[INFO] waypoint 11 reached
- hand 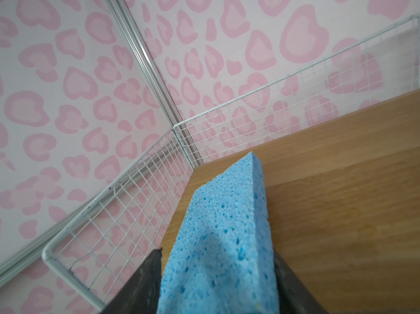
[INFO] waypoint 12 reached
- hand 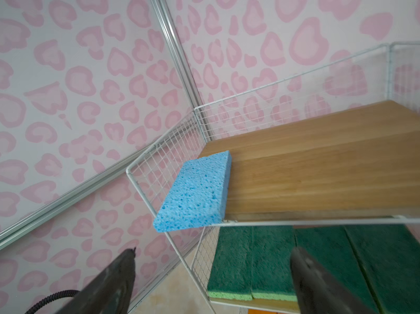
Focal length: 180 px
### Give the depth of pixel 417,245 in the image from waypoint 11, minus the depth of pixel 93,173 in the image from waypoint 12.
-45.2 centimeters

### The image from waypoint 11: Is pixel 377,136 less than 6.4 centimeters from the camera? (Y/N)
N

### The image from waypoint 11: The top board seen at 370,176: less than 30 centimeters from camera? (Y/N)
Y

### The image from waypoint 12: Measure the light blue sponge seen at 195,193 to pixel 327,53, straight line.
32.9 centimeters

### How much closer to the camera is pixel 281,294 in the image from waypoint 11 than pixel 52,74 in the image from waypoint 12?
38.4 centimeters

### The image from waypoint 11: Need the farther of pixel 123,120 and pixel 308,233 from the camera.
pixel 123,120

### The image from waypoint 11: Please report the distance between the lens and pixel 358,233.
9.9 centimeters

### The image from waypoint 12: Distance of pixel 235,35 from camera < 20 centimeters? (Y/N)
N

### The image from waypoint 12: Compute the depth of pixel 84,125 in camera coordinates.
50.4 centimeters

